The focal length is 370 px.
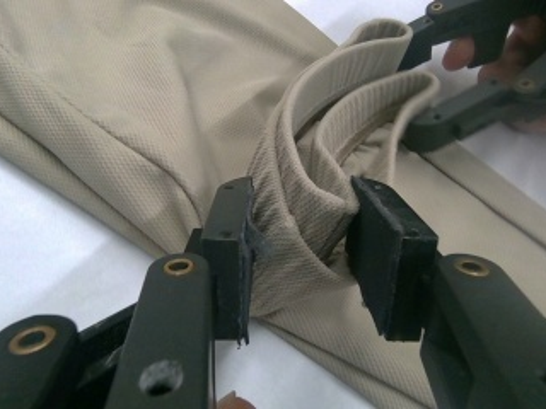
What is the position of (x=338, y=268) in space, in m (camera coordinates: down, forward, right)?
(0.017, 0.100, 0.018)

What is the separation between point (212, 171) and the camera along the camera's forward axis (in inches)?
5.32

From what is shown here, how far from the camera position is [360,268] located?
0.303ft

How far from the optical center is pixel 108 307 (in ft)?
0.307

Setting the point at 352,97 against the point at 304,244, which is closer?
the point at 304,244

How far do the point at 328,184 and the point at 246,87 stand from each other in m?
0.086

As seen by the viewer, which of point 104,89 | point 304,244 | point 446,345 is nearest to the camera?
point 446,345

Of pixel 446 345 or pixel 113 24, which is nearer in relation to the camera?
pixel 446 345

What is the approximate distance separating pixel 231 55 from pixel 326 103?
0.214 feet

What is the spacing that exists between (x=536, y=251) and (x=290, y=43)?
0.165m

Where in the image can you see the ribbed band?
[302,212]

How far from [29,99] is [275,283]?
0.097 m

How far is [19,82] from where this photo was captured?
117mm

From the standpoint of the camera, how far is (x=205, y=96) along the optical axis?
0.164m

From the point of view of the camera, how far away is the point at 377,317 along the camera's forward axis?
0.272ft

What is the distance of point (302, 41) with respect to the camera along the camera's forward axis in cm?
21.0

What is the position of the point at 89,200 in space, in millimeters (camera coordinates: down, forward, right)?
(-1, 105, -53)

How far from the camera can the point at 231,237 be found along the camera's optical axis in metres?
0.074
